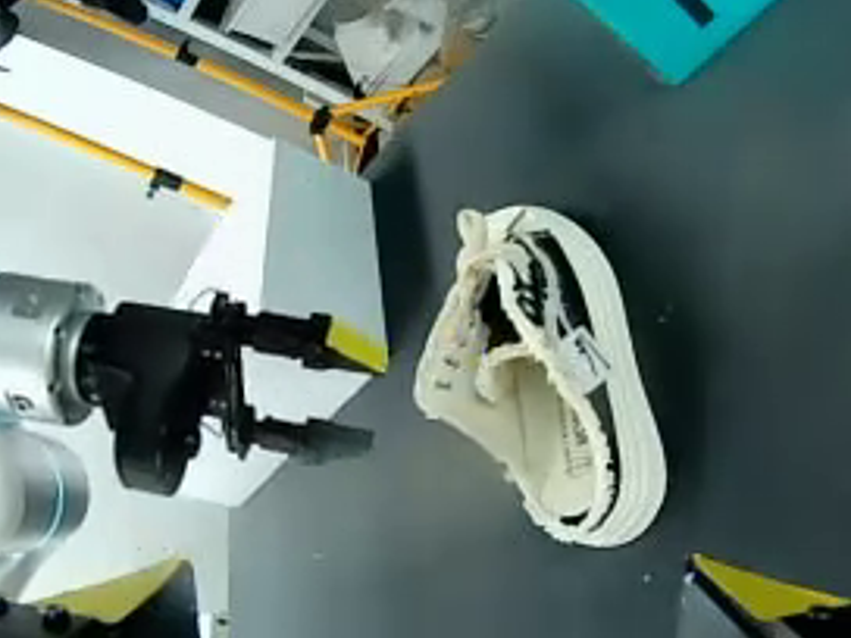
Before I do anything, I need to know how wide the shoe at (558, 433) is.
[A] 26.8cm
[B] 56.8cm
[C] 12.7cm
[C] 12.7cm
